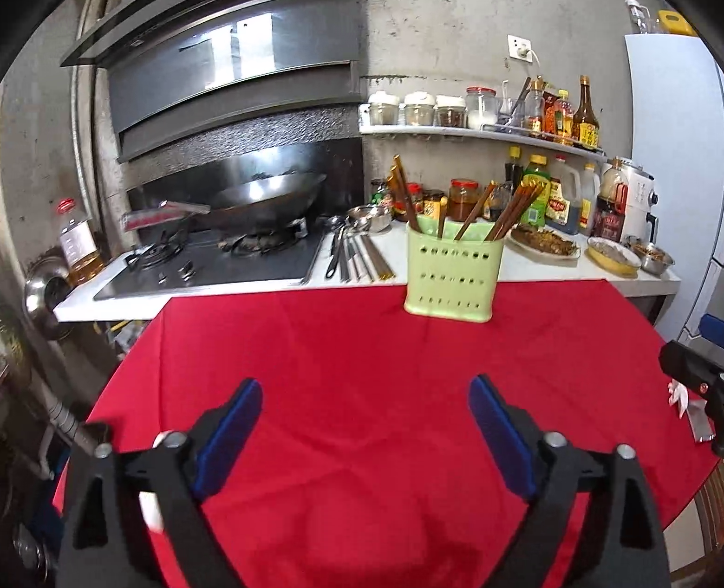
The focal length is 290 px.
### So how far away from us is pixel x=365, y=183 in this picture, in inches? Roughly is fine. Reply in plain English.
By my estimate, pixel x=365, y=183 is 33 inches from the camera.

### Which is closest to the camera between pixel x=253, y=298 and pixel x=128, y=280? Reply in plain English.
Between pixel x=253, y=298 and pixel x=128, y=280, the one closer to the camera is pixel x=253, y=298.

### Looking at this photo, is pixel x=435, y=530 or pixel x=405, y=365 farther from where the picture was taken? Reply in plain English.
Between pixel x=435, y=530 and pixel x=405, y=365, the greater distance from the camera belongs to pixel x=405, y=365.

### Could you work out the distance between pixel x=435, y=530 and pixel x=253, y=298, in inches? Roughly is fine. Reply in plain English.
The Euclidean distance from pixel x=435, y=530 to pixel x=253, y=298 measures 18 inches.

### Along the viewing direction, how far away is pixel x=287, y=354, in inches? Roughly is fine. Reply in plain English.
Looking through the camera, pixel x=287, y=354 is about 15 inches away.

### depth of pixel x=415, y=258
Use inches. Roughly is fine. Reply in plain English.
From the viewpoint of this photo, pixel x=415, y=258 is 16 inches away.

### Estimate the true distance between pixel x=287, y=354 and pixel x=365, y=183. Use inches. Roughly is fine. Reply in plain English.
The vector from pixel x=287, y=354 to pixel x=365, y=183 has a length of 25 inches.

